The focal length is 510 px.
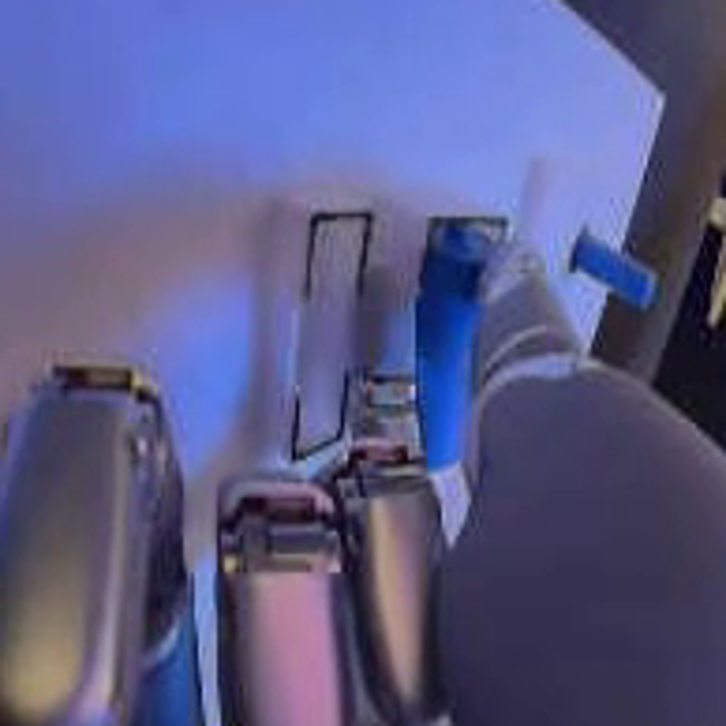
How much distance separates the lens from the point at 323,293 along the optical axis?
12.8 centimetres

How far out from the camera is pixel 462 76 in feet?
0.478

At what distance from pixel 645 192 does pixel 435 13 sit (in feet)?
0.850

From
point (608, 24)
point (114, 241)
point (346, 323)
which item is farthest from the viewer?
point (608, 24)

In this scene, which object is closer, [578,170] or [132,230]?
[132,230]

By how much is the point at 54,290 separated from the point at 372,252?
3.18 inches

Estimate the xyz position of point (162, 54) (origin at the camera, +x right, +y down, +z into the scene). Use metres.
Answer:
(-0.039, -0.046, 0.088)

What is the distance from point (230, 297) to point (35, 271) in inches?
1.78

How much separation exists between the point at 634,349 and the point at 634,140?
259 millimetres

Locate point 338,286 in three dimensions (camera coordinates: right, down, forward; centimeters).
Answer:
(-0.6, -1.6, 13.1)

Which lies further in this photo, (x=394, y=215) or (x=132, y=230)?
(x=394, y=215)

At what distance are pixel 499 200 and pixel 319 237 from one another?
92 millimetres

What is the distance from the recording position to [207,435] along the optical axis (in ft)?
0.418

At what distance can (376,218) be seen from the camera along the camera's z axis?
14.2 centimetres

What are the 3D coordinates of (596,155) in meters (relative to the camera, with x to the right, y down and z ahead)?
(0.116, -0.088, 0.232)

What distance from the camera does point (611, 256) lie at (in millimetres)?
224

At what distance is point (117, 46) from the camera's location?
3.21 inches

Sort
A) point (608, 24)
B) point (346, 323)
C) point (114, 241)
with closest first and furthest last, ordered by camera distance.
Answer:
point (114, 241) → point (346, 323) → point (608, 24)

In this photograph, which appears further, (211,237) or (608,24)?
(608,24)

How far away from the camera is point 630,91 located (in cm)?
23.8

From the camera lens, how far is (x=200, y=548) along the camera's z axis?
13.7 cm

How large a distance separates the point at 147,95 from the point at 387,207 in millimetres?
74

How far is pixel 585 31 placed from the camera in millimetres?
184
